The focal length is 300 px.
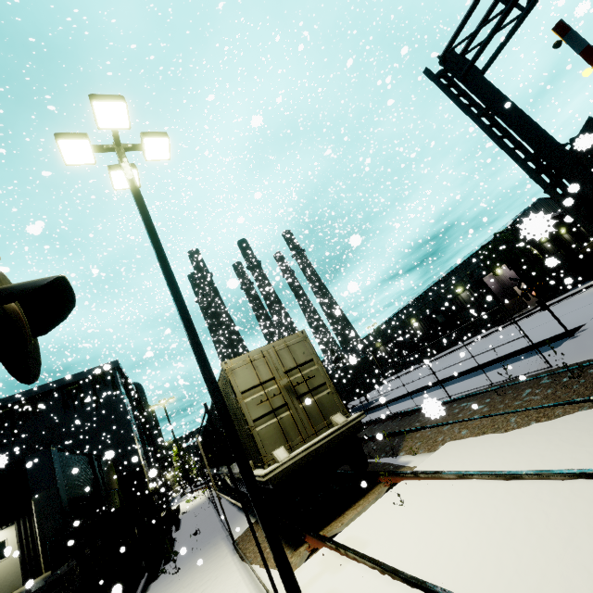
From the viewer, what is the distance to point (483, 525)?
3.61 m

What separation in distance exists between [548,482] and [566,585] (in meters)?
1.65

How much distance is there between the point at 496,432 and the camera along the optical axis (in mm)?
6031

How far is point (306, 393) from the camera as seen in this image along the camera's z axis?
7.80 metres

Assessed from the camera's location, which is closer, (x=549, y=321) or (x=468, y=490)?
(x=468, y=490)

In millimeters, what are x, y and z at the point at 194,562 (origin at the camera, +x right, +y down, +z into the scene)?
(-3129, 8142, 9062)

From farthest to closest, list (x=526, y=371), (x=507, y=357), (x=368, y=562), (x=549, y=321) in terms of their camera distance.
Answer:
(x=549, y=321), (x=507, y=357), (x=526, y=371), (x=368, y=562)

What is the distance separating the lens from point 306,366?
26.9 ft

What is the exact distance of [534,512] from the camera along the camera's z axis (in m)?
3.36

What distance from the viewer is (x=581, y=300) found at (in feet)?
64.6

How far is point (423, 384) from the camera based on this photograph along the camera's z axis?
19.2 meters

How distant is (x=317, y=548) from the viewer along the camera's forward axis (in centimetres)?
549

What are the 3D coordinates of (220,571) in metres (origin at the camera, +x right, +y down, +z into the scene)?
(-1.88, 6.74, 7.27)

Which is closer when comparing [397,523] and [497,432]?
[397,523]

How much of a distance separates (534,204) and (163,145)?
138 ft

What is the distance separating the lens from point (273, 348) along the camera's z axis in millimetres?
8086

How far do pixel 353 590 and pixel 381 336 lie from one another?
48.3 metres

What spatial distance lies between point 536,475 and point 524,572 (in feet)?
5.08

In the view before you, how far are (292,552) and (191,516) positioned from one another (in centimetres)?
1704

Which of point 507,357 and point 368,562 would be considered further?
point 507,357

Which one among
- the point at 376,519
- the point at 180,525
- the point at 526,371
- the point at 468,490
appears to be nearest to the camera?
the point at 468,490

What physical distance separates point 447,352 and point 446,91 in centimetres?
3220

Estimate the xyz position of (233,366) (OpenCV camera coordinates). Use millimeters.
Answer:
(-1596, 1785, 7566)
